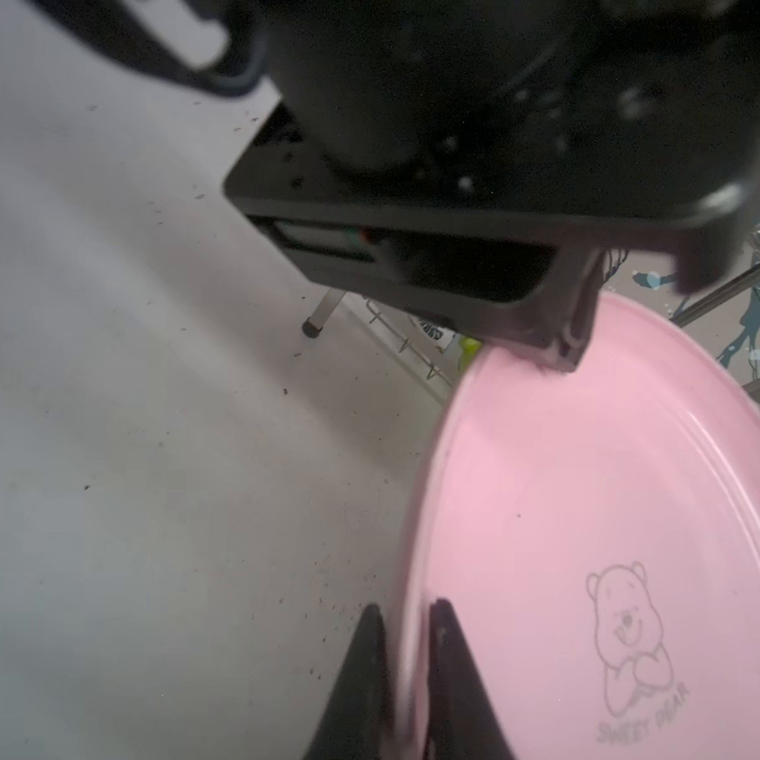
Which direction, left or right, aligns the end effector with the pink plate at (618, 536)?
=> right
How far must you still advance to be level with the pink plate? Give it in inches.
=> 1.7
